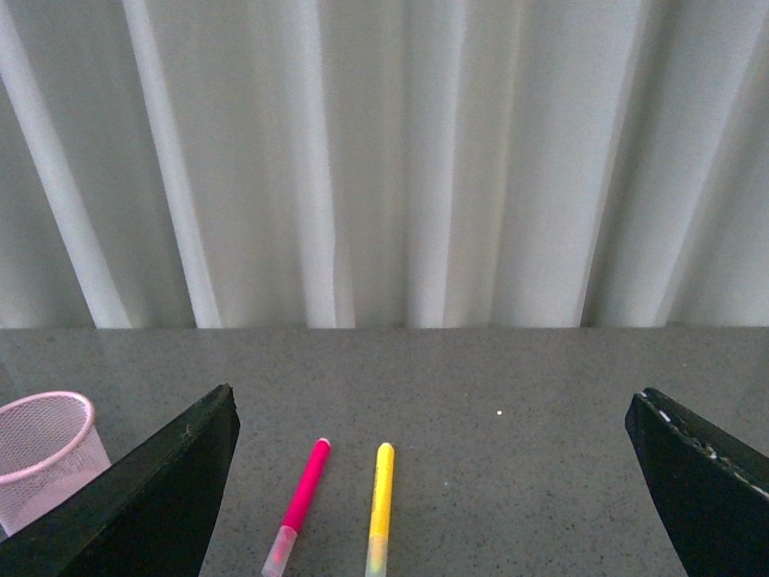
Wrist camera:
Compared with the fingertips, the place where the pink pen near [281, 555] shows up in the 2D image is lower.
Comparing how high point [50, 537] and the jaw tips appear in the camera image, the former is lower.
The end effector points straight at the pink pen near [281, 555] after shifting 9 centimetres left and 28 centimetres down.
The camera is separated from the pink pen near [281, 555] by 36 centimetres.
